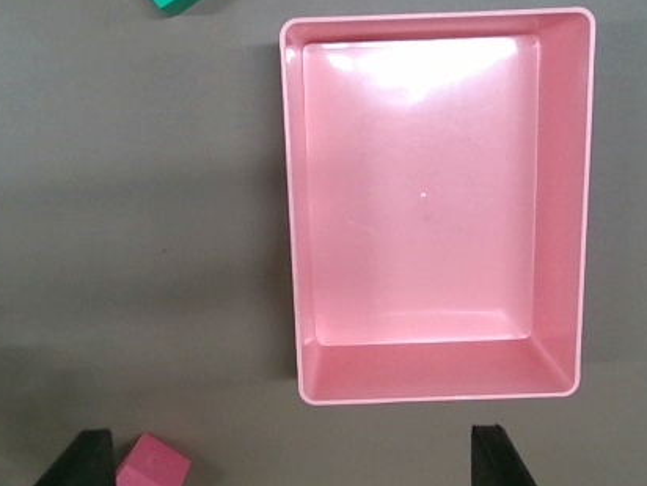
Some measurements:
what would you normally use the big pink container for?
it's normally used for holding or storing small items.
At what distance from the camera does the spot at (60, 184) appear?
about 59.3 centimeters
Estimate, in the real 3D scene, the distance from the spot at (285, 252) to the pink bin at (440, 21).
about 26.3 centimeters
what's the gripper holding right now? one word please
nothing
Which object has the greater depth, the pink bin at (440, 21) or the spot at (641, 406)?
the spot at (641, 406)
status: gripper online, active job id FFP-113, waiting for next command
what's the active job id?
the active job id is FFP-113.
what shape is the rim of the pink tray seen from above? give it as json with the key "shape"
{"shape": "rectangle"}
